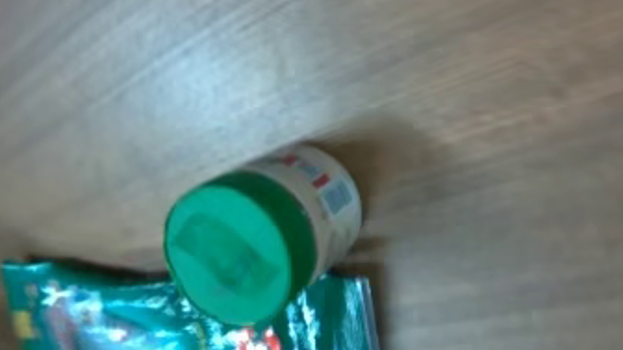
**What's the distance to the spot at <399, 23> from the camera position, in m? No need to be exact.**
0.29

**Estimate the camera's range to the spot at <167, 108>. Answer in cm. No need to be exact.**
36

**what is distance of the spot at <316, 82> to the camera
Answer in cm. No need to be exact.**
31

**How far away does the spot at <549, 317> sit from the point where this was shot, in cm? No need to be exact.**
29

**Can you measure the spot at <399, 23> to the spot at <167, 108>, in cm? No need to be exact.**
15

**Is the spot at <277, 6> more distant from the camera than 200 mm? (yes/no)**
yes

